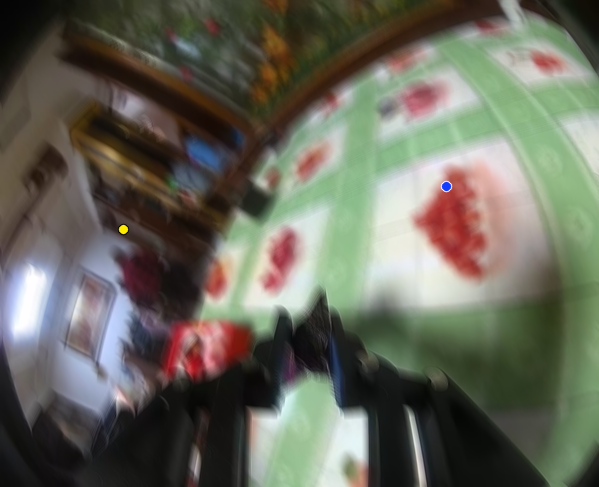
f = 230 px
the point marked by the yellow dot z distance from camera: 383.8 cm
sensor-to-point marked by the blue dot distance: 14.8 cm
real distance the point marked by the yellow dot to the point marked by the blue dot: 553.0 cm
